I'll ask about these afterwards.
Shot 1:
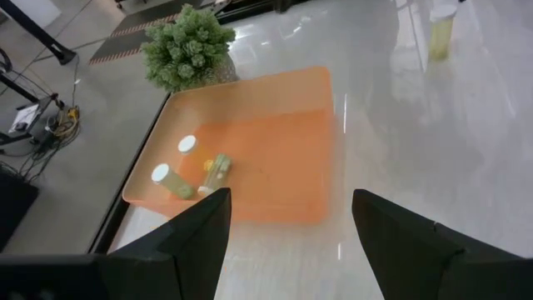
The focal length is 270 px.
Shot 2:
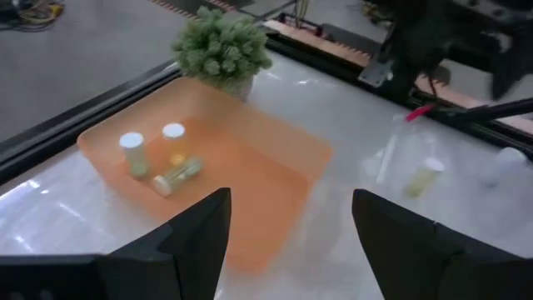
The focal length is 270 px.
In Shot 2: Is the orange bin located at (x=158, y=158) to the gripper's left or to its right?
From what I can see, left.
